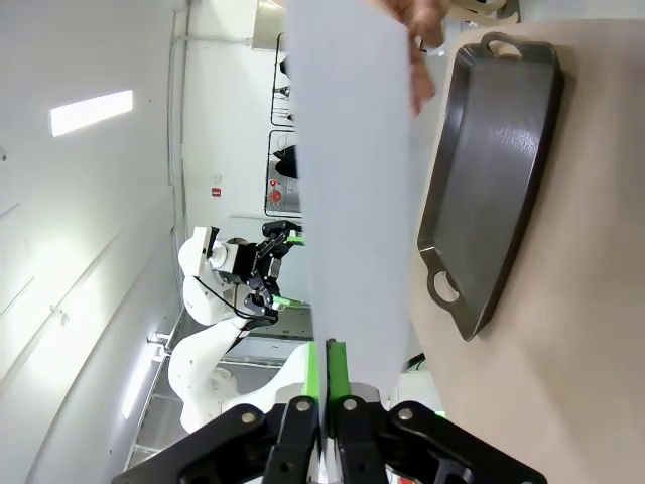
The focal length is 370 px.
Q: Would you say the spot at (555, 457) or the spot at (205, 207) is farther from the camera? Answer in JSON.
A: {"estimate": "spot at (205, 207)"}
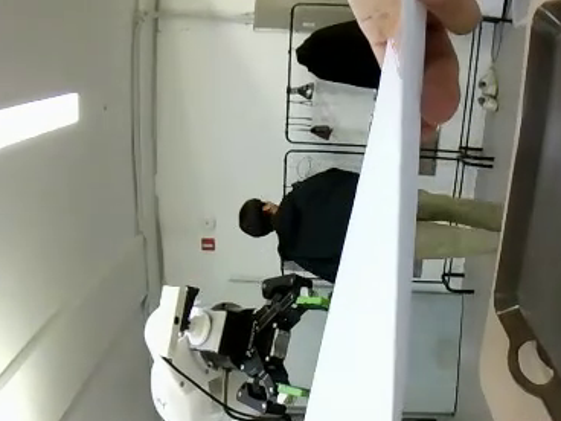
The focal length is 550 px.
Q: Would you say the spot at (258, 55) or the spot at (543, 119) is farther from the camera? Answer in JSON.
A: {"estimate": "spot at (258, 55)"}
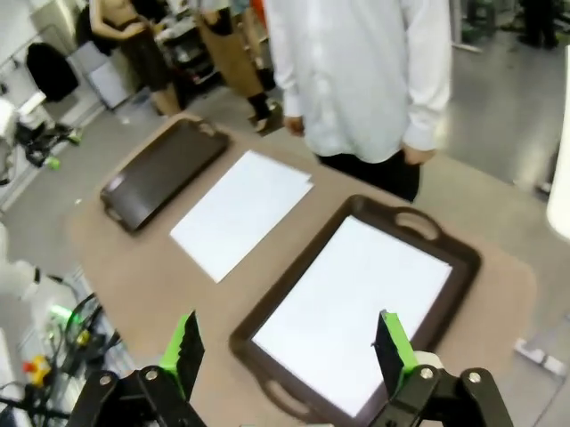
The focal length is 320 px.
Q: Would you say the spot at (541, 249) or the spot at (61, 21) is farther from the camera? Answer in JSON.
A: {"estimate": "spot at (61, 21)"}
